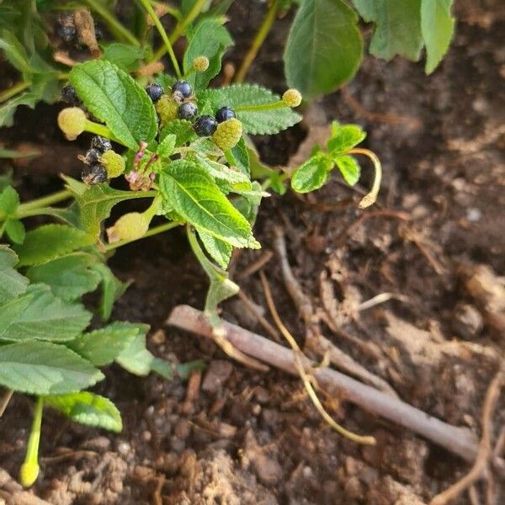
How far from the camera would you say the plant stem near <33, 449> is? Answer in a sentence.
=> The camera's distance to the plant stem near <33, 449> comes out to 11.1 inches.
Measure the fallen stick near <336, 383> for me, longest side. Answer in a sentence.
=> The estimate for the length of the fallen stick near <336, 383> is 4.5 inches.
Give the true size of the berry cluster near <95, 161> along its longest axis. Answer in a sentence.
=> The longest visible dimension of the berry cluster near <95, 161> is 0.5 inches.
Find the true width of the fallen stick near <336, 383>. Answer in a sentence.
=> The width across the fallen stick near <336, 383> works out to 0.3 inches.
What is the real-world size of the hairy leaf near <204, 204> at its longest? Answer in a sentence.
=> At full length, the hairy leaf near <204, 204> measures close to 1.2 inches.
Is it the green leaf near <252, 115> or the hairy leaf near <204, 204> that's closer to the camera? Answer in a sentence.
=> Between the green leaf near <252, 115> and the hairy leaf near <204, 204>, the lens is nearest to the hairy leaf.
